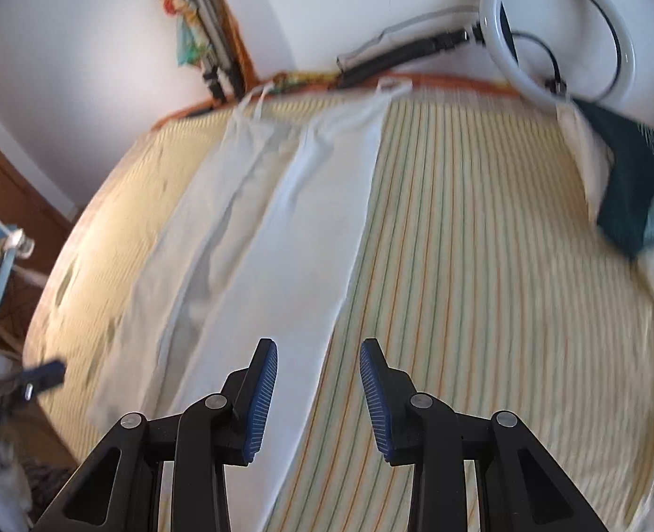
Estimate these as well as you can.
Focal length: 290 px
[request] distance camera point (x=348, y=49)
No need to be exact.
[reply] roughly 37 cm
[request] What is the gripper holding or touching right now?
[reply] The gripper isn't holding or touching anything.
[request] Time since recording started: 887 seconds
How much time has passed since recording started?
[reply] 887 seconds have passed since recording started.
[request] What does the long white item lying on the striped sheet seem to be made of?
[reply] Fabric
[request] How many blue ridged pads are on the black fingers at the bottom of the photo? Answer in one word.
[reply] Two
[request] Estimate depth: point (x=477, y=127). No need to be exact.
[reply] roughly 27 cm
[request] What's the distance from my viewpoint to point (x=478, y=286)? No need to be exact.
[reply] roughly 19 cm
